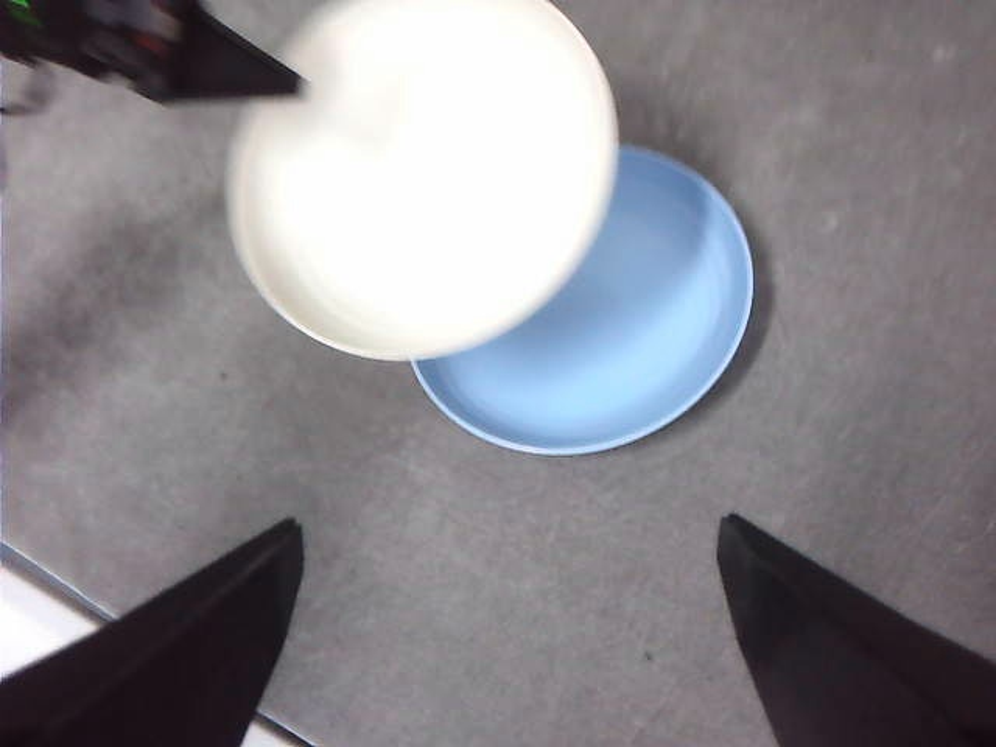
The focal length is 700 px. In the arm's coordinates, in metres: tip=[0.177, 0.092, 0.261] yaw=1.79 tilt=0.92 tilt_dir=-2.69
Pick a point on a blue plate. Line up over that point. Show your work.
Blue plate: pixel (623, 329)
Going straight down, the gripper lands at: (658, 685)
Gap right in the picture ≈ 0.001 m
Gap up in the picture ≈ 0.186 m
Picture right, in the arm's axes = (cos(yaw), sin(yaw)) = (cos(1.79), sin(1.79)) = (-0.217, 0.976)
Picture up, in the arm's axes = (-sin(yaw), cos(yaw)) = (-0.976, -0.217)
Move = gap right * picture right + gap up * picture up = 0.001 * (-0.217, 0.976) + 0.186 * (-0.976, -0.217) = (-0.182, -0.039) m
Target = tip + move = (0.177, 0.092) + (-0.182, -0.039) = (-0.005, 0.053) m
Distance to move = sqrt((-0.182)^2 + (-0.039)^2) = 0.186 m
Lined up already (within 0.02 m)? 0.186 >= 0.02, so no
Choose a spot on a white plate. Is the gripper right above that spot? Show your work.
White plate: pixel (420, 171)
Going straight down, the gripper lands at: (658, 685)
Gap right in the picture ≈ -0.087 m
Gap up in the picture ≈ 0.236 m
Picture right, in the arm's axes = (cos(yaw), sin(yaw)) = (cos(1.79), sin(1.79)) = (-0.217, 0.976)
Picture up, in the arm's axes = (-sin(yaw), cos(yaw)) = (-0.976, -0.217)
Move = gap right * picture right + gap up * picture up = -0.087 * (-0.217, 0.976) + 0.236 * (-0.976, -0.217) = (-0.211, -0.136) m
Target = tip + move = (0.177, 0.092) + (-0.211, -0.136) = (-0.034, -0.044) m
Distance to move = sqrt((-0.211)^2 + (-0.136)^2) = 0.251 m
Lined up (within 0.02 m)? 0.251 >= 0.02, so no
